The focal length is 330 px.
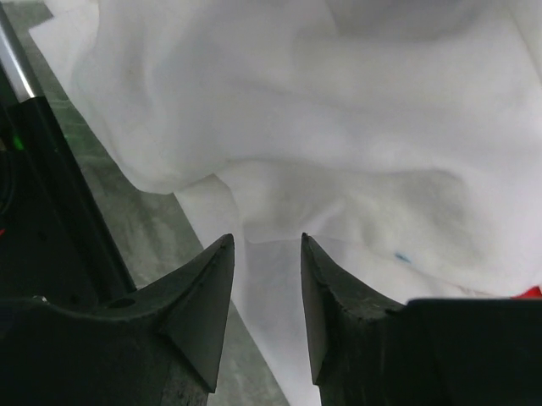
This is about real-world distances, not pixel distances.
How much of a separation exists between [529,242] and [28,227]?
0.26 metres

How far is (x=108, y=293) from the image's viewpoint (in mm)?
192

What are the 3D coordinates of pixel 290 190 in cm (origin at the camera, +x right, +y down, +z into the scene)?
(0.7, -0.5, 16.5)

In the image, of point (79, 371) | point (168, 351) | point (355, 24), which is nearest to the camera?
point (79, 371)

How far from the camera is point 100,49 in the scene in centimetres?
16.0

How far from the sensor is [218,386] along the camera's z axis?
0.670 ft

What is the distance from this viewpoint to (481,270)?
0.16 m

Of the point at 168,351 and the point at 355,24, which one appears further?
the point at 355,24

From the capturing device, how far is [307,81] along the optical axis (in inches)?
5.97

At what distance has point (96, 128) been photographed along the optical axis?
0.568ft

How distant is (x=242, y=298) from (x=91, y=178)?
0.11m

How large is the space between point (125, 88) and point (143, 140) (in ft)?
0.09

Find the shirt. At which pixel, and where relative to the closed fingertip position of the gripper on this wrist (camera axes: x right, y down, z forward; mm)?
(381, 127), offset (53, -52, 2)

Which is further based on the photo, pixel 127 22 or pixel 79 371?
pixel 127 22

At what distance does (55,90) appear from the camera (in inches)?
6.73

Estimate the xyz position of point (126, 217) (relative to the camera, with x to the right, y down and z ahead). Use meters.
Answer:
(-0.084, 0.009, 0.184)

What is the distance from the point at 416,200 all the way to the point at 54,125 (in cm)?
18.9

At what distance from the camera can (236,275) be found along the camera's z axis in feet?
0.60
